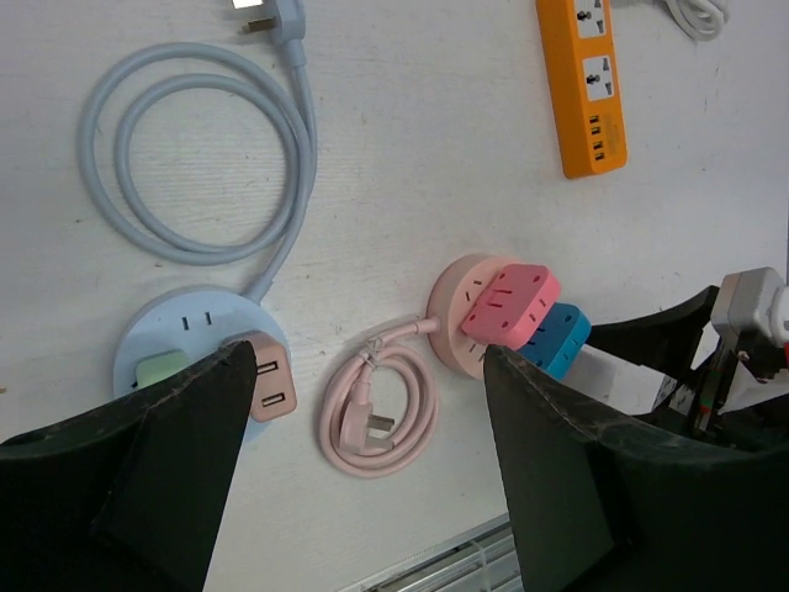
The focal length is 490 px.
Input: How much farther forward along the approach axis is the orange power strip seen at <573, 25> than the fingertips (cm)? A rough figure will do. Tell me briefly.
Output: Still 34 cm.
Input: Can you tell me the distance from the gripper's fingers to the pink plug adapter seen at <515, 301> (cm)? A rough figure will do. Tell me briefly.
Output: Roughly 21 cm.
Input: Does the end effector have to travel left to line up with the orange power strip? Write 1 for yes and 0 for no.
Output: 0
